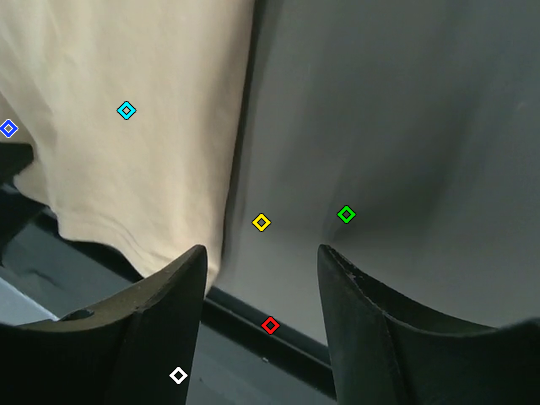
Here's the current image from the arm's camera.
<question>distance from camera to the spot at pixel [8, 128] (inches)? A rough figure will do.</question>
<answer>9 in.</answer>
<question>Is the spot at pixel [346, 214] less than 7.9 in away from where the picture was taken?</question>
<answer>Yes.</answer>
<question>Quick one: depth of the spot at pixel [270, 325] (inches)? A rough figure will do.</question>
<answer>8 in.</answer>
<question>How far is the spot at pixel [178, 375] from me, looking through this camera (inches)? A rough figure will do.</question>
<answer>4 in.</answer>
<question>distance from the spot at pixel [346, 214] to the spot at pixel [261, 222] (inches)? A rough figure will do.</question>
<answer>2 in.</answer>
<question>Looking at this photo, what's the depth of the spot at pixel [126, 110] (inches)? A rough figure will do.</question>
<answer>7 in.</answer>
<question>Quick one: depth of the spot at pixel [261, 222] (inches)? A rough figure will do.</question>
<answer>7 in.</answer>
